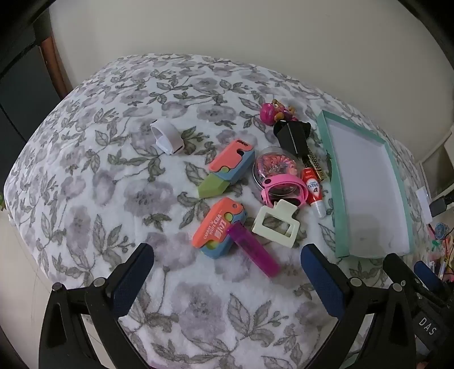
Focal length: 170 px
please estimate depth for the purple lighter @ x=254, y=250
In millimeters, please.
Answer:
It's 181 mm away.
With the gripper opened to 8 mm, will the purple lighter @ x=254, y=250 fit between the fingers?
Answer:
no
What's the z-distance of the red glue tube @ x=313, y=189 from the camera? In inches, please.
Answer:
About 9 in.
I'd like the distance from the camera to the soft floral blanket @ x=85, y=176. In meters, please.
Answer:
Approximately 0.22 m.
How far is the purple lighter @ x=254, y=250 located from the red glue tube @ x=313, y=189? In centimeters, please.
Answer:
That's roughly 12 cm.
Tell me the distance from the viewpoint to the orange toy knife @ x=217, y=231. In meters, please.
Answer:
It's 0.19 m away.
